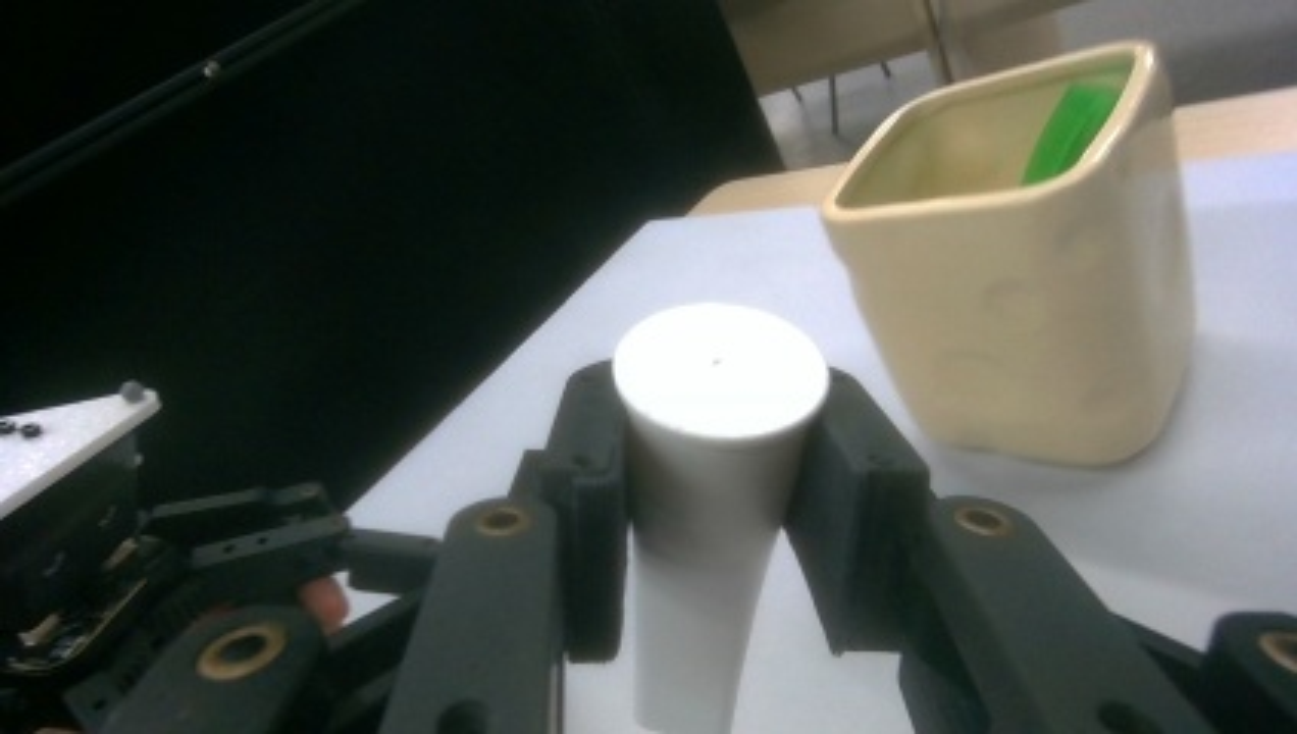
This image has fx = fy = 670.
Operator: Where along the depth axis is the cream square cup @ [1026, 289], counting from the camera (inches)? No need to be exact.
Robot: 7 in
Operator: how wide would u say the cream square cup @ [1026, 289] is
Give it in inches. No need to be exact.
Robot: 4 in
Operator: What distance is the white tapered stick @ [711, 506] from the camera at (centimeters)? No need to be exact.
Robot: 9 cm
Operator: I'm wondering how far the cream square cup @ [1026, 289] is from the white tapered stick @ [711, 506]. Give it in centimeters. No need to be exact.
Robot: 14 cm
